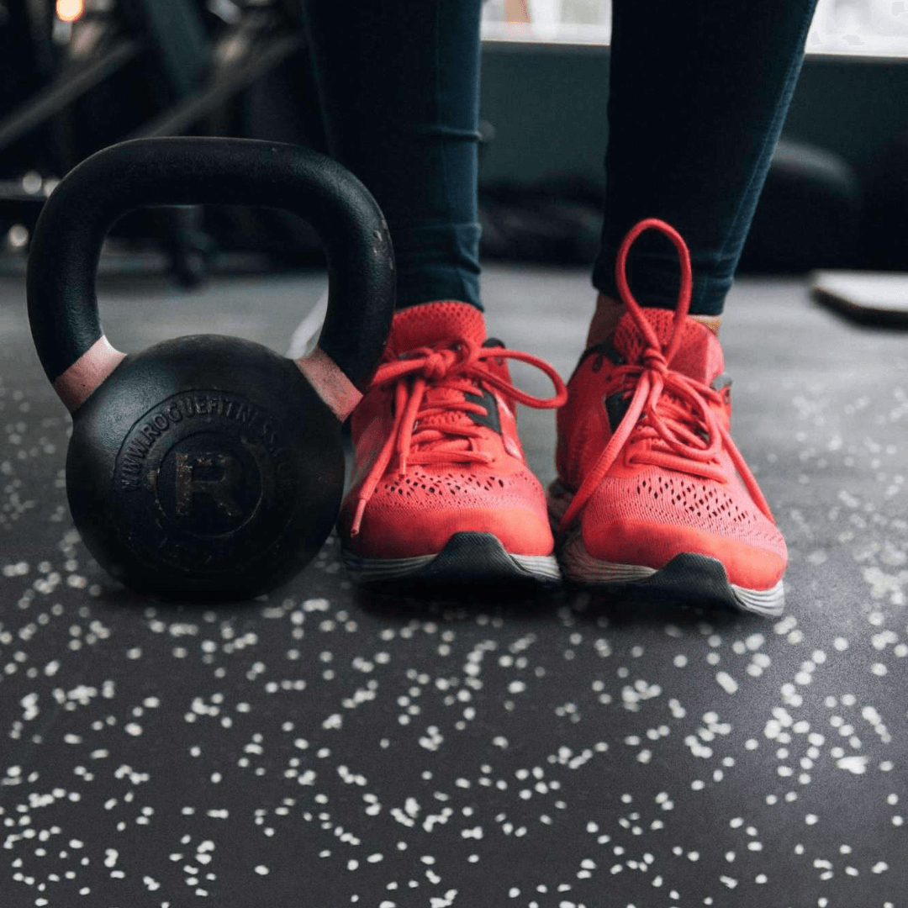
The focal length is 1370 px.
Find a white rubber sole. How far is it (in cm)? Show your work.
Position in the image: (659, 581)
Edge pixels: (559, 543), (781, 610)
Span in the image = sqrt((781 - 559)**2 + (610 - 543)**2) = 232 px
Physical span ~ 11.8 cm
Depth = focal length * physical span / span in the image = 1370 * 11.8 / 232 = 69.7 cm
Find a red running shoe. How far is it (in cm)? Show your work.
Position in the image: (660, 467)
Edge pixels: (622, 243), (693, 603)
Span in the image = sqrt((693 - 622)**2 + (603 - 243)**2) = 367 px
Physical span ~ 19.9 cm
Depth = focal length * physical span / span in the image = 1370 * 19.9 / 367 = 74.3 cm
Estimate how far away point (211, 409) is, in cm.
66.6
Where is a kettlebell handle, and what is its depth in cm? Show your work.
Position in the image: (229, 186)
Edge pixels: (33, 240), (393, 254)
Span in the image = sqrt((393 - 33)**2 + (254 - 240)**2) = 360 px
Physical span ~ 17.3 cm
Depth = focal length * physical span / span in the image = 1370 * 17.3 / 360 = 65.8 cm
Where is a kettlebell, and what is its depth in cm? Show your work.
Position in the image: (205, 402)
Edge pixels: (197, 594), (216, 140)
Span in the image = sqrt((216 - 197)**2 + (594 - 140)**2) = 454 px
Physical span ~ 22.2 cm
Depth = focal length * physical span / span in the image = 1370 * 22.2 / 454 = 67.0 cm
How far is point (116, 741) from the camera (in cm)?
62.8
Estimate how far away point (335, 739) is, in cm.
63.2
